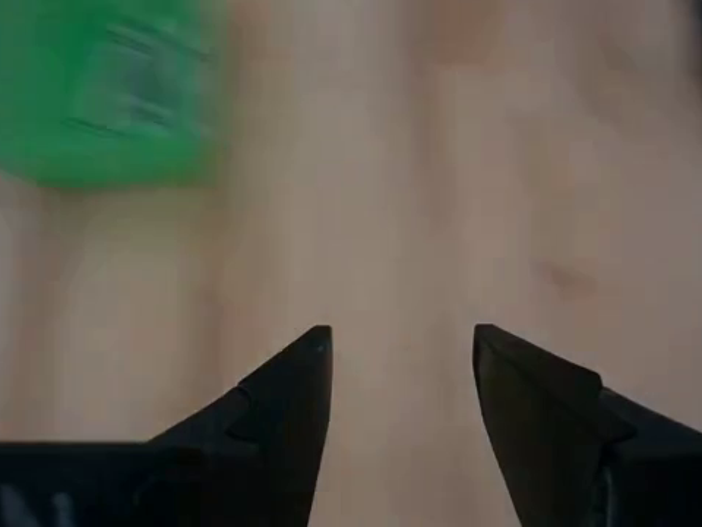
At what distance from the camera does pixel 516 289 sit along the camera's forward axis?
0.854 ft

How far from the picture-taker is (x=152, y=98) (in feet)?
0.909

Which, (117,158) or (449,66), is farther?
(449,66)

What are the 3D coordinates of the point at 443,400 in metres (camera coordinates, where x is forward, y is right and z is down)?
(0.236, 0.047, 0.069)

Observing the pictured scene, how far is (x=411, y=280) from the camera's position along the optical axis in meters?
0.256

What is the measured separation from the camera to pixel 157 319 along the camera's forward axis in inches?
9.26

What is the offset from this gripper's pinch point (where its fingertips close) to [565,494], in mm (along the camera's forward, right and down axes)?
(-42, 17, 13)

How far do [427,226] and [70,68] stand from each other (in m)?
0.227

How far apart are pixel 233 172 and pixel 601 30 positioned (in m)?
0.282

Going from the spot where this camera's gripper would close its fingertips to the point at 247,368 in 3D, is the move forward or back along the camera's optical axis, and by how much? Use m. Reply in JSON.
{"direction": "forward", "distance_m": 0.123}

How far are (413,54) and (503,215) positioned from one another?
0.404 feet

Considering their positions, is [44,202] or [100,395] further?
[44,202]

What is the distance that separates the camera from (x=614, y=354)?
253 millimetres

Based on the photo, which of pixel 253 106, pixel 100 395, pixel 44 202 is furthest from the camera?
pixel 253 106

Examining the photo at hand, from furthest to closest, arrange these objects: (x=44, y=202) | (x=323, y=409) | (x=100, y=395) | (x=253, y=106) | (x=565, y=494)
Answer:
(x=253, y=106)
(x=44, y=202)
(x=100, y=395)
(x=323, y=409)
(x=565, y=494)

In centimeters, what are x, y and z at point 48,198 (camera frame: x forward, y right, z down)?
(25.0, -15.7, -3.4)

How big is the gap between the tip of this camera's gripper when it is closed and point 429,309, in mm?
145

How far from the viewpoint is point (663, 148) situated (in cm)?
30.3

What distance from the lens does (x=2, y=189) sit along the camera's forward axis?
0.817ft

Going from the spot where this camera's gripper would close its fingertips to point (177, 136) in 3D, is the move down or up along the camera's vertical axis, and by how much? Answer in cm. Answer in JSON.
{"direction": "up", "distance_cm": 7.6}

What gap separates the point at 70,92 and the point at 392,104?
18.6 centimetres

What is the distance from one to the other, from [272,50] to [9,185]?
0.165 meters

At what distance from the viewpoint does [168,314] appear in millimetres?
237

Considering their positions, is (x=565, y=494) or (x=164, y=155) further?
(x=164, y=155)

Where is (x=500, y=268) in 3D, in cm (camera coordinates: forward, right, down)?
(26.3, 8.4, 0.3)

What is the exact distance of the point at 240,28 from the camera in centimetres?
30.1

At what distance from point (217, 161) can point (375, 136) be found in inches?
3.64
